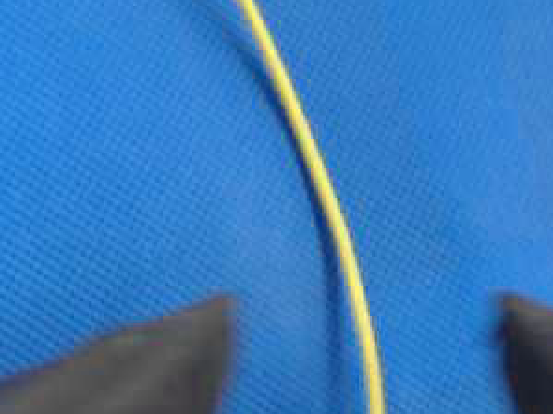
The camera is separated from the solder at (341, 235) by 7.2 inches.
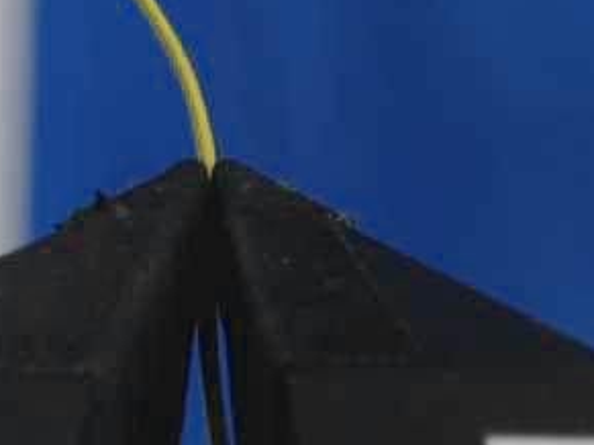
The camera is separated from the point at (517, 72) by 13.3 inches.
